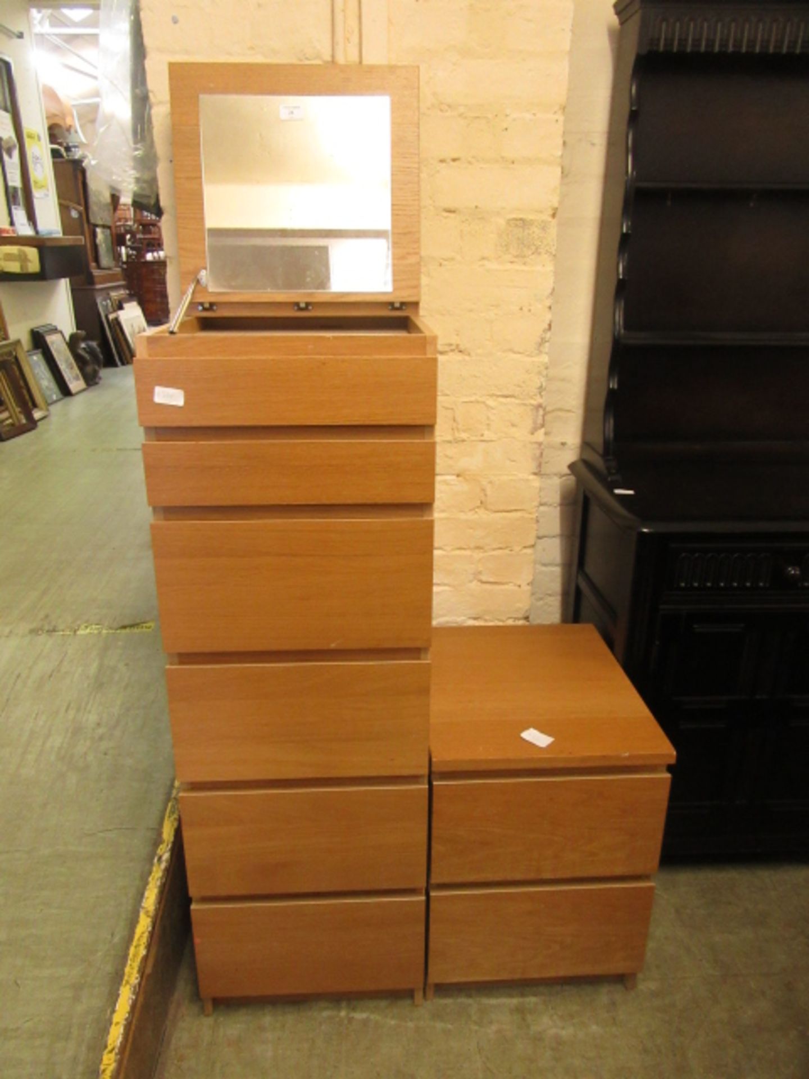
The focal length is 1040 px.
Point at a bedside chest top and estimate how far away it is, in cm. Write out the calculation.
Location: (539, 701)
Endpoints: (431, 681), (664, 735)
Size in pixels = sqrt((664 - 431)^2 + (735 - 681)^2) = 239 px
Physical size: about 42.2 cm
Distance from the camera = focal length * physical size / size in pixels = 1040 * 42.2 / 239 = 183.6 cm
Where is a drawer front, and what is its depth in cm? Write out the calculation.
Location: (288, 391)
Endpoints: (137, 391), (435, 391)
Size in pixels = 435 - 137 = 298 px
Physical size: about 41.6 cm
Distance from the camera = focal length * physical size / size in pixels = 1040 * 41.6 / 298 = 145.2 cm
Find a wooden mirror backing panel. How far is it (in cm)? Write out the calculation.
Location: (298, 85)
Endpoints: (173, 120), (417, 198)
Size in pixels = sqrt((417 - 173)^2 + (198 - 120)^2) = 256 px
Physical size: about 42.7 cm
Distance from the camera = focal length * physical size / size in pixels = 1040 * 42.7 / 256 = 173.5 cm
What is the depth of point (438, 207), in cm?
192.0
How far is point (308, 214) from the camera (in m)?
1.759
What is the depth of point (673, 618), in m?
1.904
